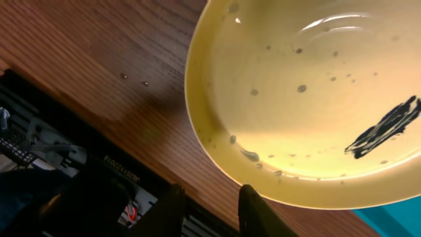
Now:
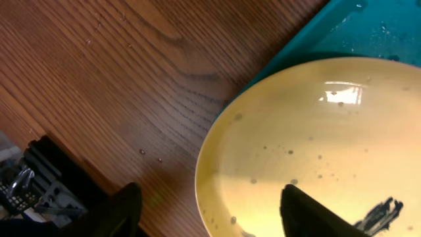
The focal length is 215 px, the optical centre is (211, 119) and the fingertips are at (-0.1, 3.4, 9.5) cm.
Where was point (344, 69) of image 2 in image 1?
out of view
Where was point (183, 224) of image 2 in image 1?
[180, 152]
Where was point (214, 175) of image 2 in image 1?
[207, 90]
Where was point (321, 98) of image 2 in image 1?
out of view
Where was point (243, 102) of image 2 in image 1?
out of view
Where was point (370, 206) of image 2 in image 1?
[388, 109]
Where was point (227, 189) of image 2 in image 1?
[224, 104]
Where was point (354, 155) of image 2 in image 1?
[379, 46]
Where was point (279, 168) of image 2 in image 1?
[285, 73]
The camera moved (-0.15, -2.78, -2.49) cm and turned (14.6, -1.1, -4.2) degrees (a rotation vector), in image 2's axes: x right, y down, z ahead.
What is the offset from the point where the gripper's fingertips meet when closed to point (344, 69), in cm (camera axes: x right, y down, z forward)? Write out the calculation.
In image 1: out of view, so can't triangulate
Depth ≈ 12.8 cm
Right of the camera = (x - centre x) · depth / focal length = (344 - 211) · 12.8 / 215 = 7.9 cm
Down from the camera = (y - centre y) · depth / focal length = (69 - 119) · 12.8 / 215 = -3.0 cm
Offset = (right, down, depth) - fingertips = (7.9, -3.0, 12.8) - (-0.1, 3.4, 9.5) = (8.0, -6.4, 3.3) cm
Between the fingers? no
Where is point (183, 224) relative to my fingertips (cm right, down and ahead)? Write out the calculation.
In image 1: (180, 152)
Lens distortion: small, but there's too little parallax to triangulate reliably
Depth ≈ 23.0 cm
Right of the camera ≈ -3.1 cm
Down from the camera ≈ 11.4 cm
Offset = (right, down, depth) - fingertips = (-3.1, 11.4, 23.0) - (-0.1, 3.4, 9.5) = (-3.0, 8.0, 13.5) cm
Between the fingers? no
